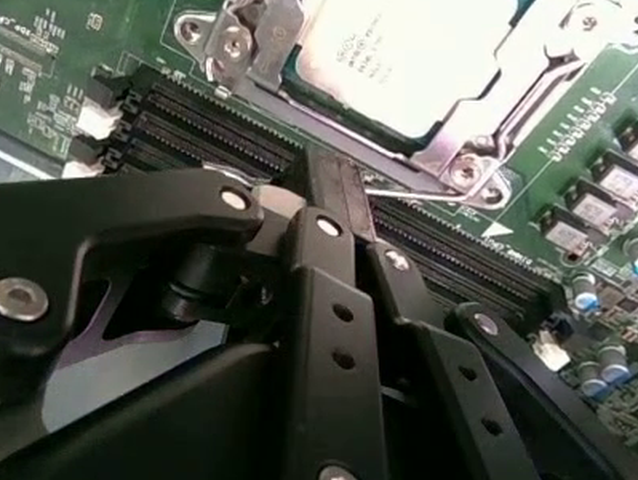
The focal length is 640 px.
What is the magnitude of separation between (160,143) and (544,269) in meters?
0.122

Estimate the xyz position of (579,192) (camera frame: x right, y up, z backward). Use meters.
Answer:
(0.070, 0.013, -0.174)

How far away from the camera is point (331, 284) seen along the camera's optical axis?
0.101m

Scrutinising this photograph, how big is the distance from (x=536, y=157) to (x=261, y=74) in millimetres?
77

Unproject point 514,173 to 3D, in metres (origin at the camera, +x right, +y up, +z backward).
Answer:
(0.054, 0.018, -0.179)

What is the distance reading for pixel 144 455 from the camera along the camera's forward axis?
0.218ft

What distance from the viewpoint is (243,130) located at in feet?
0.586

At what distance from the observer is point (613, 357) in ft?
0.683

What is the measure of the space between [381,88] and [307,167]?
0.030 meters

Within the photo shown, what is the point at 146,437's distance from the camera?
69 mm

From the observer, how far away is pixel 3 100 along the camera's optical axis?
0.623 ft

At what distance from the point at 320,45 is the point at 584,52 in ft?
0.204

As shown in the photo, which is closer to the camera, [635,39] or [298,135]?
[635,39]

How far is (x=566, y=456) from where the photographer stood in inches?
4.11

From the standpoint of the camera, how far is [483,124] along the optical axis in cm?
16.5

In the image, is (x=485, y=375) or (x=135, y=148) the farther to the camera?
(x=135, y=148)

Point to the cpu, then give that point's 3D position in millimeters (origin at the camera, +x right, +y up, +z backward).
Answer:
[413, 24], at (22, 51, -150)
